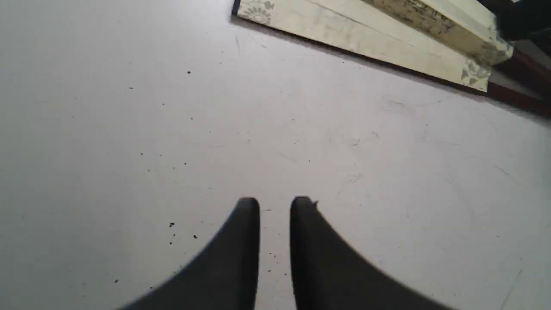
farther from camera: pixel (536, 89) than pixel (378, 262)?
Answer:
Yes
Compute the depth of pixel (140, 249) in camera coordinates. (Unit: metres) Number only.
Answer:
0.230
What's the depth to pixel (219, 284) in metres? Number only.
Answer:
0.070
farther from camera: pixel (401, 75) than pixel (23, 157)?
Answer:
Yes
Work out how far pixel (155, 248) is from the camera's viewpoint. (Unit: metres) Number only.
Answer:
0.232
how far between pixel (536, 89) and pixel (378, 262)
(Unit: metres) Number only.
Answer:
0.186
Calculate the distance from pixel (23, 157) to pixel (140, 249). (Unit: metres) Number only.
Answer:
0.084
